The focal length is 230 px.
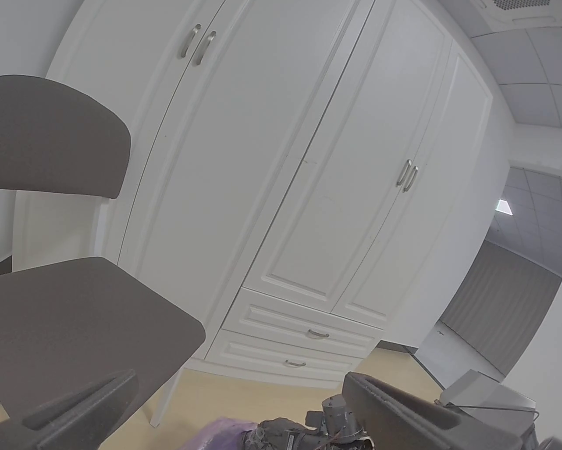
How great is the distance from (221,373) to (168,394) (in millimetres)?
421

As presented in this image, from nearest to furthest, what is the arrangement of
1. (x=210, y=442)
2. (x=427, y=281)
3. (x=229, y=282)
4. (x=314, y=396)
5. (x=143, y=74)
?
(x=210, y=442)
(x=143, y=74)
(x=229, y=282)
(x=314, y=396)
(x=427, y=281)

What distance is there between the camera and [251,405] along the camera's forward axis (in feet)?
2.412

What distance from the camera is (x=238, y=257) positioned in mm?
694

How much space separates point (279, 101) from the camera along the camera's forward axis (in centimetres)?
62.3

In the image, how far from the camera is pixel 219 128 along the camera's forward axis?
58.8 centimetres

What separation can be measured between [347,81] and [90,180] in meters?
0.759

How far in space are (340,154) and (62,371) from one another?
83.0cm

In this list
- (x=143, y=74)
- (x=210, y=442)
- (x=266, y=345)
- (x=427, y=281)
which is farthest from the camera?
(x=427, y=281)

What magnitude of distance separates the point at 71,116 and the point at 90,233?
0.312 meters

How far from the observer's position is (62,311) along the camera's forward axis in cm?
25.0

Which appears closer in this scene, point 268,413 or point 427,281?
point 268,413

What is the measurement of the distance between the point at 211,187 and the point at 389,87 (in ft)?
2.269

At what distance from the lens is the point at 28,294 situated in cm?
22.8

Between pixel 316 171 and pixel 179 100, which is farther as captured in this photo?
pixel 316 171

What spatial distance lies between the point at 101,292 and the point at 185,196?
0.340 metres

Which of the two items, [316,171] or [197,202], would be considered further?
[316,171]

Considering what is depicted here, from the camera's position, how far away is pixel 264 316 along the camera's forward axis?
2.563 ft

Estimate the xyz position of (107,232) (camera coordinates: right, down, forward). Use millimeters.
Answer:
(-499, 3, 541)

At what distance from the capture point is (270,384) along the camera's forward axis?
899 mm

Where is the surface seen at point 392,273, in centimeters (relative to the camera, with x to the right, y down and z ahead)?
(48.4, 19.0, 93.2)

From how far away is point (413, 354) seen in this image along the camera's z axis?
2228mm

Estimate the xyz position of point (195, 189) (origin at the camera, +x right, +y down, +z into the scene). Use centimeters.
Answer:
(-23.3, -10.4, 60.5)
